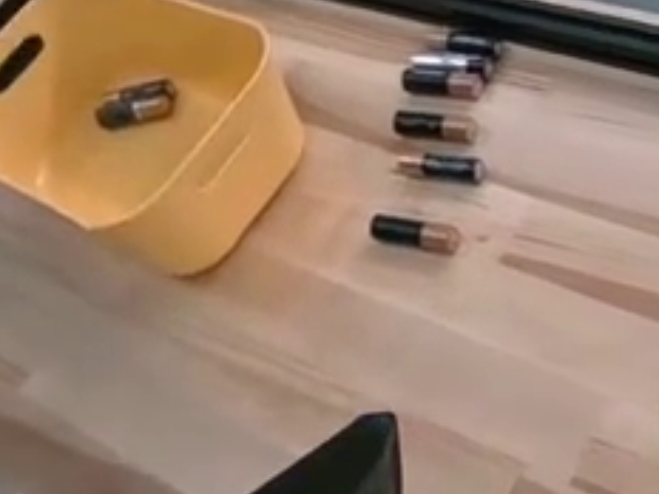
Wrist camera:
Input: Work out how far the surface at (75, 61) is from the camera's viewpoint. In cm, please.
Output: 65.2 cm
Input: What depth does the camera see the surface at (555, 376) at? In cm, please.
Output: 43.3 cm
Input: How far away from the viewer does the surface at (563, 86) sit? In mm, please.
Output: 527 mm
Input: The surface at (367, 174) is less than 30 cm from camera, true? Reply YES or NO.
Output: NO
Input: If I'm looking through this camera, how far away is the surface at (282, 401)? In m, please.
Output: 0.489 m
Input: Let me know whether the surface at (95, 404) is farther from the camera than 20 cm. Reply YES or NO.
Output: YES
